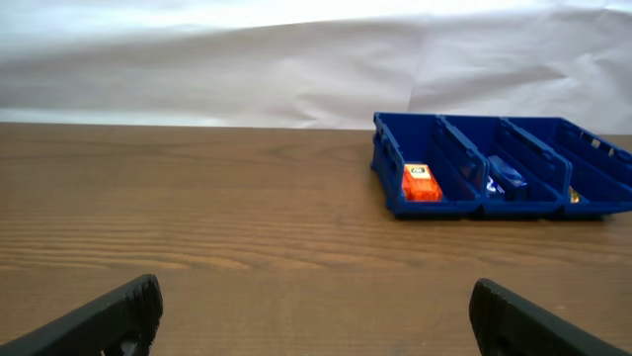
distance left right from fingers to the blue tray at pixel (396, 188)?
=> It comes to 8.7 centimeters to the right.
What's the forward offset of the blue tray at pixel (396, 188) from the fingertips along the tool axis?
=> I'd say 27.5 centimeters.
Relative to my fingertips, how far to the side is the blue candy at pixel (506, 178)?
=> Something like 23.5 centimeters to the right.
What lateral offset do the fingertips have to make up to be aligned with the orange candy at pixel (420, 183)?
=> 12.0 centimeters to the right, approximately.
how far till the fingertips are even with the orange candy at pixel (420, 183)
=> 29.4 centimeters more.
Quick check: fingertips to the blue candy at pixel (506, 178), along the approach axis, how far?
=> 31.4 centimeters.
